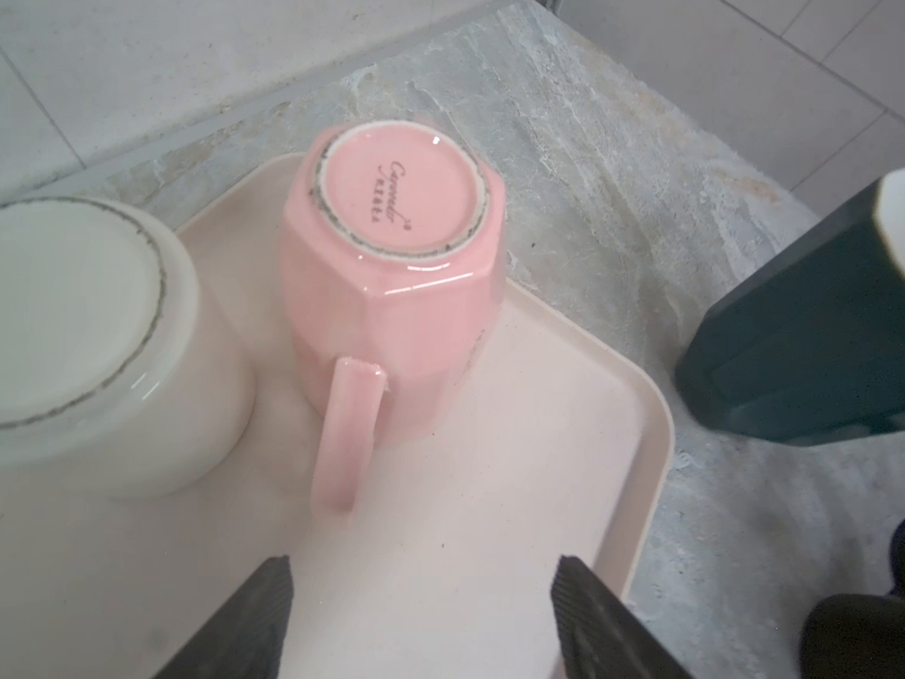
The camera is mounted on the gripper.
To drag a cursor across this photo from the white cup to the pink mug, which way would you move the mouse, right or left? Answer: right
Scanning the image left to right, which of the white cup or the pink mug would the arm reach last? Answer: the pink mug
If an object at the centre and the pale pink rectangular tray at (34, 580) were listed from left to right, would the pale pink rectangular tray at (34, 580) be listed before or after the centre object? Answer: before
